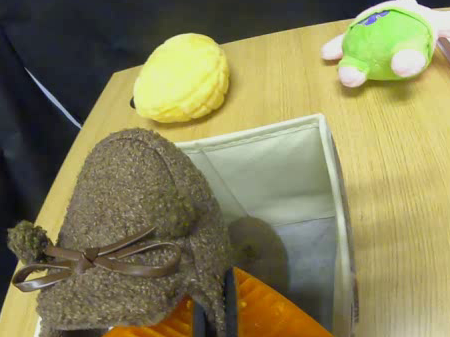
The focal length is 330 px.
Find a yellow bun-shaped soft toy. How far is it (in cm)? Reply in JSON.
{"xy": [182, 81], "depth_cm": 47.0}
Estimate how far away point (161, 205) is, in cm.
13.6
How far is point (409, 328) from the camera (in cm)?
21.0
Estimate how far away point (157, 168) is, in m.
0.151
